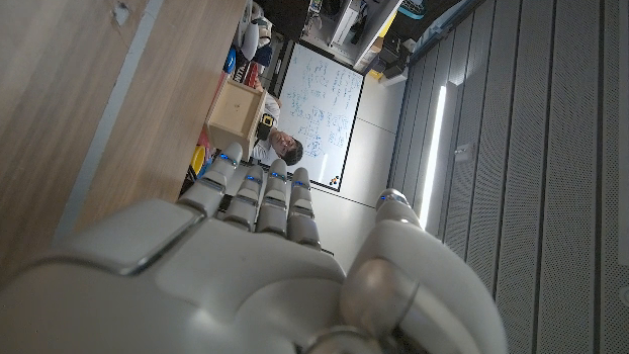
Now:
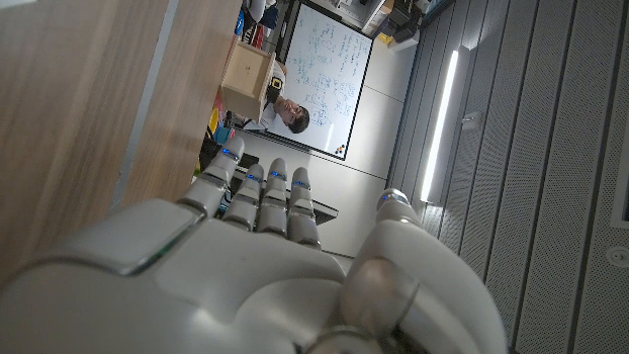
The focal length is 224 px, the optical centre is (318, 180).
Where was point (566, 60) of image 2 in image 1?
[551, 96]
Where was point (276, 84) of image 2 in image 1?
[267, 121]
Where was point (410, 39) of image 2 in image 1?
[399, 76]
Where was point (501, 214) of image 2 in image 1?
[502, 249]
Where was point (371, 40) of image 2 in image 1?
[363, 76]
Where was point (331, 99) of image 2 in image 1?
[324, 131]
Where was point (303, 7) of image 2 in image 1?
[297, 46]
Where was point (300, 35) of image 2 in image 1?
[294, 71]
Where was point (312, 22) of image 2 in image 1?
[306, 60]
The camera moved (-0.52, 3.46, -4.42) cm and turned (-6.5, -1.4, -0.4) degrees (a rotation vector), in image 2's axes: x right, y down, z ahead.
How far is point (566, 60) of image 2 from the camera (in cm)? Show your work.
Same point in image 1: (551, 96)
Lens distortion: small, but non-square pixels can throw off triangulation
Depth by eye ≈ 120.4 cm
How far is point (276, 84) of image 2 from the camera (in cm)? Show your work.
Same point in image 1: (267, 121)
Lens distortion: small, but non-square pixels can throw off triangulation
Depth by eye ≈ 66.7 cm
